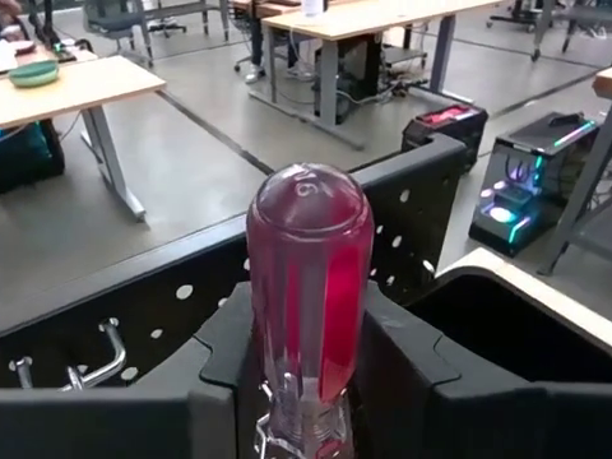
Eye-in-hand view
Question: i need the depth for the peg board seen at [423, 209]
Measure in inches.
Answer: 7.5 in

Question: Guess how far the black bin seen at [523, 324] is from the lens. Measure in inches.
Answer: 7.9 in

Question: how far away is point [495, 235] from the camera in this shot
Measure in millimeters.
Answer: 2264 mm

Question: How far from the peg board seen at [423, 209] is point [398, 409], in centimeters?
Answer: 12.9 cm

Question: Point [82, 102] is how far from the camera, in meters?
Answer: 1.852 m

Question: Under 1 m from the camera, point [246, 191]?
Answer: no

